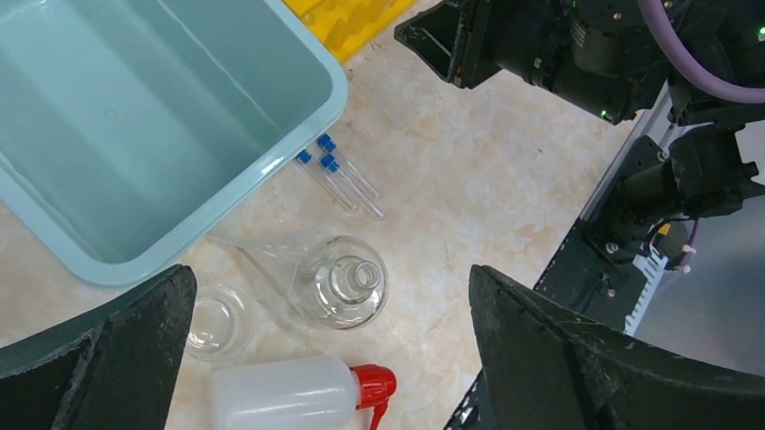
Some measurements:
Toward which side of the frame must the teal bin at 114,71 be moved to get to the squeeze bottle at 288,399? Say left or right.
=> Right
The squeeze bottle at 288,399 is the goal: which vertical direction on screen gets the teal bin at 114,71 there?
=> Down
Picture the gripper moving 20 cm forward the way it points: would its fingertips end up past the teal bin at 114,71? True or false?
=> False
